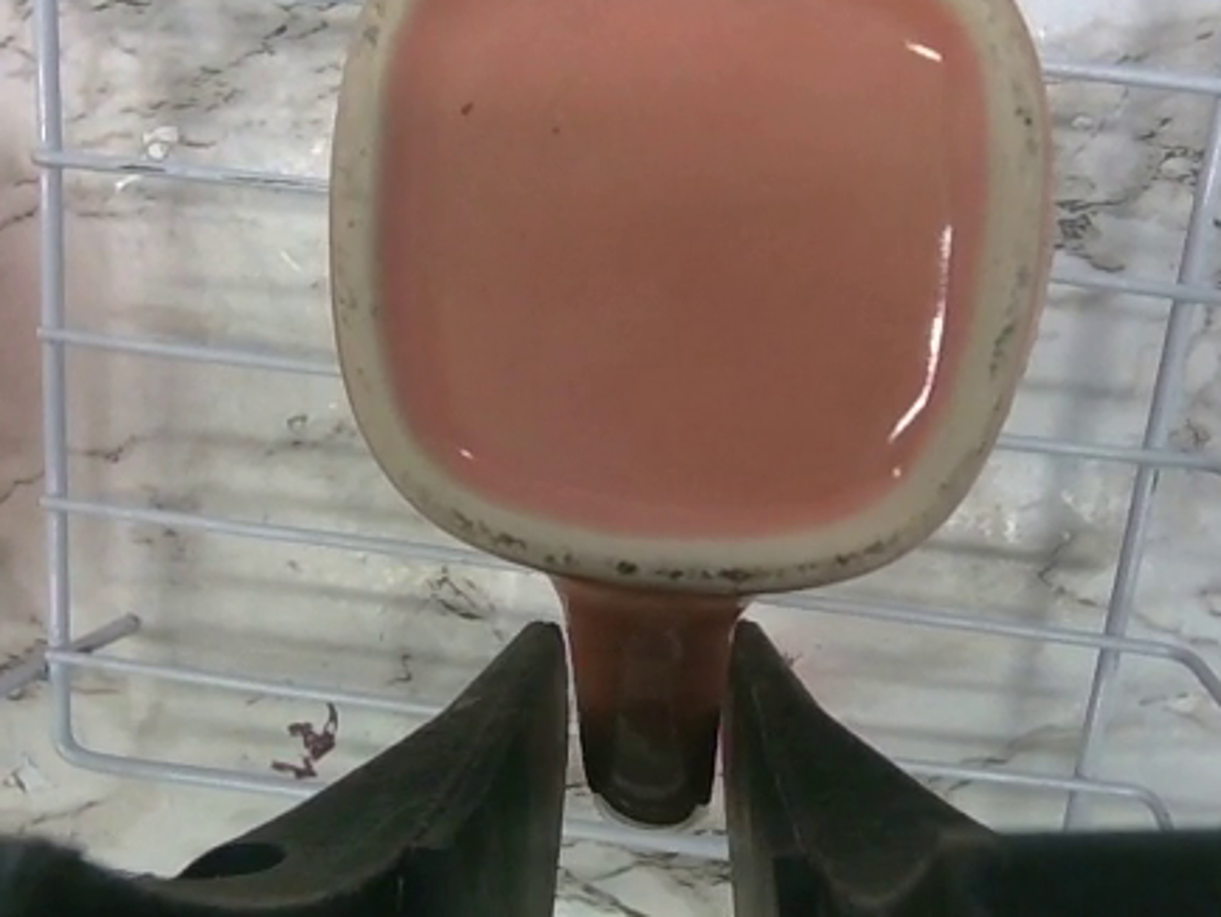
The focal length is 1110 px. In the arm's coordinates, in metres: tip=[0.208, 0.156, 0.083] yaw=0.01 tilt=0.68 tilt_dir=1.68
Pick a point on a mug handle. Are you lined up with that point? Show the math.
Mug handle: pixel (651, 710)
Going straight down, the gripper lands at: (640, 649)
Offset right in the picture: about 0.004 m
Offset up in the picture: about 0.003 m
Picture right, in the arm's axes = (cos(yaw), sin(yaw)) = (cos(0.01), sin(0.01)) = (1.000, 0.010)
Picture up, in the arm's axes = (-sin(yaw), cos(yaw)) = (-0.010, 1.000)
Move = offset right * picture right + offset up * picture up = 0.004 * (1.000, 0.010) + 0.003 * (-0.010, 1.000) = (0.004, 0.003) m
New position = tip + move = (0.208, 0.156) + (0.004, 0.003) = (0.212, 0.159) m
Length of the move = sqrt(0.004^2 + 0.003^2) = 0.005 m
Lined up (within 0.02 m)? 0.005 < 0.02, so yes
